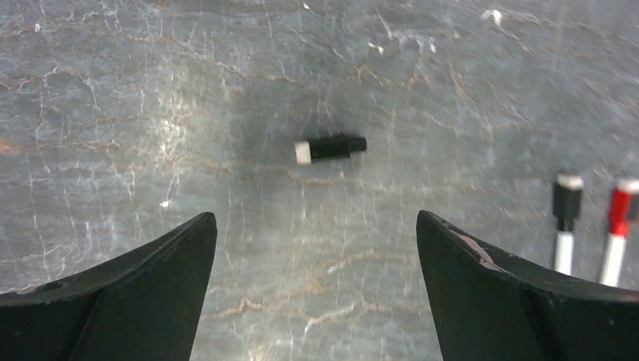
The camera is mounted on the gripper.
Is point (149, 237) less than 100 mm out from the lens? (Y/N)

N.

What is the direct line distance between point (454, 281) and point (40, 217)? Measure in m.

Straight line: 0.214 m.

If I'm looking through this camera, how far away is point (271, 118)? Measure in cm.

It's roughly 19.3 cm from the lens.

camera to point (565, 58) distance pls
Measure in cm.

It's 20.9 cm away.

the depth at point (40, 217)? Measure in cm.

The depth is 18.9 cm.

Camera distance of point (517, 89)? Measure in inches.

Maybe 8.2 in.

